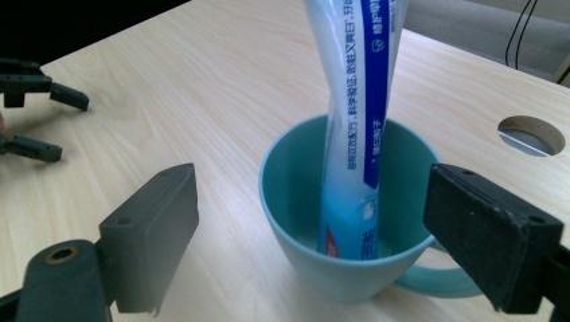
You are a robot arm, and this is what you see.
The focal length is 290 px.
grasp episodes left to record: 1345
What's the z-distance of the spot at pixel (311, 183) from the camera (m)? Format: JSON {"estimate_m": 0.194}
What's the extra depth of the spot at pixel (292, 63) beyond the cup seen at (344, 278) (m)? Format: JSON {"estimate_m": 0.244}
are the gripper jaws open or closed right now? The gripper jaws are open.
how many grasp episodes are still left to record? 1345 episodes
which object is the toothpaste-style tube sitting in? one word cup
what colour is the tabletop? light wood, pale beige
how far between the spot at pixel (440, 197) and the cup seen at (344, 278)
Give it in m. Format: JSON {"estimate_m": 0.059}
